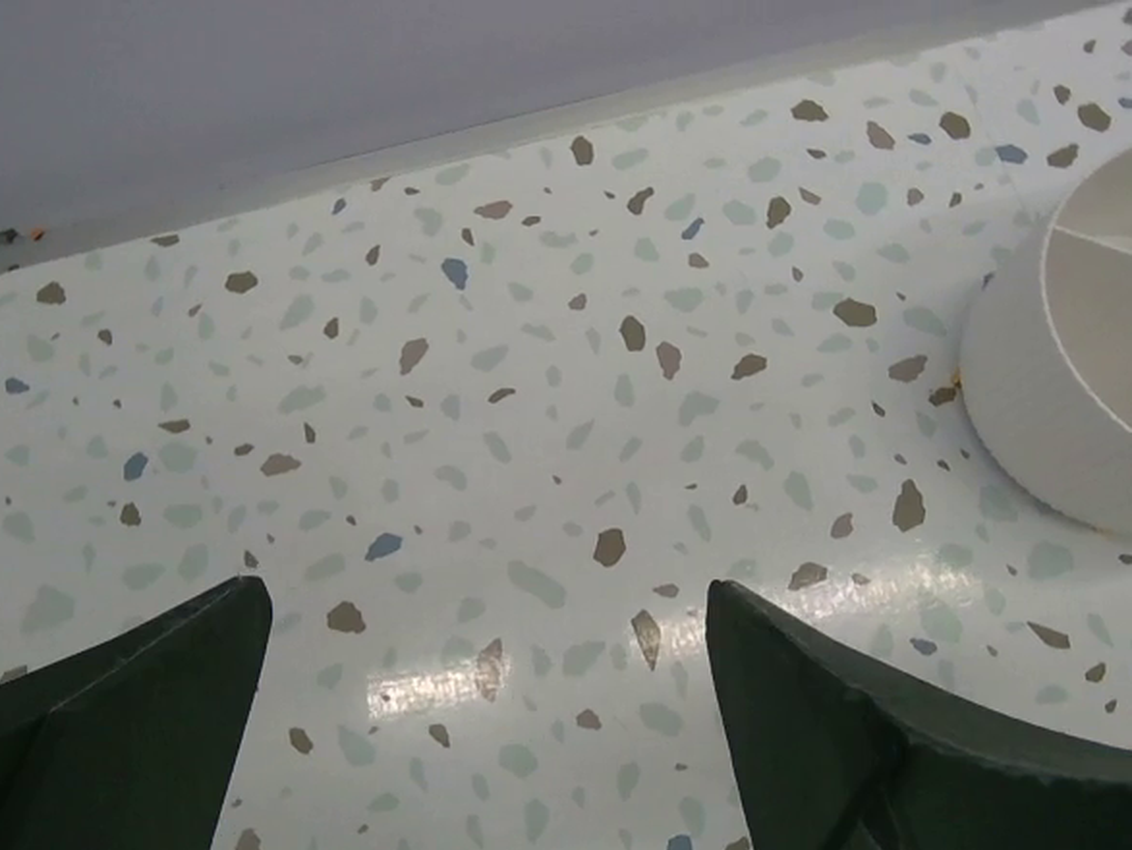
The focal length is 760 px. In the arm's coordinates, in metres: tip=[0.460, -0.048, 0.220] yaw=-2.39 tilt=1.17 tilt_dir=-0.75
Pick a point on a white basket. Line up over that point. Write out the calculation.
White basket: at (1047, 329)
Going straight down, the gripper lands at: (565, 667)
Offset right in the picture: about 0.189 m
Offset up in the picture: about 0.116 m
Picture right, in the arm's axes = (cos(yaw), sin(yaw)) = (cos(-2.39), sin(-2.39)) = (-0.731, -0.683)
Picture up, in the arm's axes = (-sin(yaw), cos(yaw)) = (0.683, -0.731)
Move = offset right * picture right + offset up * picture up = 0.189 * (-0.731, -0.683) + 0.116 * (0.683, -0.731) = (-0.059, -0.214) m
New position = tip + move = (0.460, -0.048) + (-0.059, -0.214) = (0.401, -0.262) m
Distance to move = sqrt((-0.059)^2 + (-0.214)^2) = 0.222 m
Already lined up (within 0.02 m)? 0.222 >= 0.02, so no
